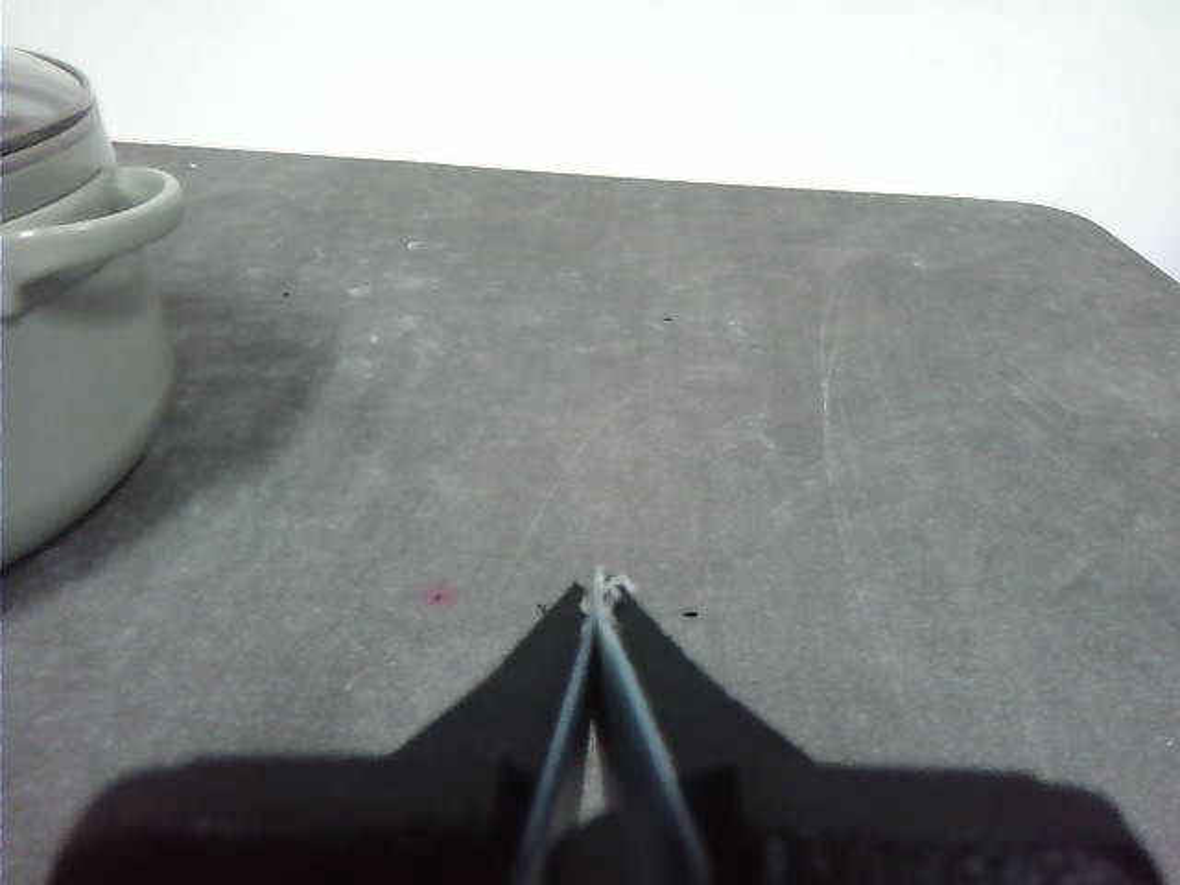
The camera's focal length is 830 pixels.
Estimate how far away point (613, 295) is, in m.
0.517
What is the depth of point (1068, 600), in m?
0.311
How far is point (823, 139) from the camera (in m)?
0.691
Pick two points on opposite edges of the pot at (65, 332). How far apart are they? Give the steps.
Real span ≈ 15.0 cm
Edge pixels: (91, 85), (91, 507)
Apparent span = 507 − 85 = 422 px
